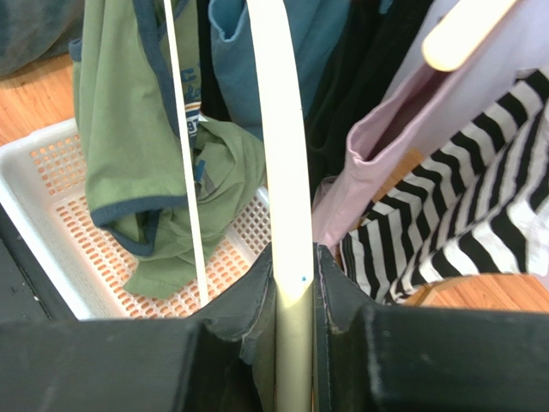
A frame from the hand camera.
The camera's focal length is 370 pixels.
From the lens, pixel 43,27 is about 23.0 inches away.
The estimated depth of pixel 111,260 from the camera is 20.1 inches.
Between pixel 400,301 and pixel 389,246, the object deeper in the scene is pixel 389,246.
A string stretched from pixel 443,185 to pixel 400,301 would measure 8.2 inches.
The distance from the camera to pixel 304,20 is 18.0 inches.
Pixel 443,185 lies at roughly 21.6 inches from the camera.
In this image, the depth of pixel 472,161 is roughly 19.9 inches.
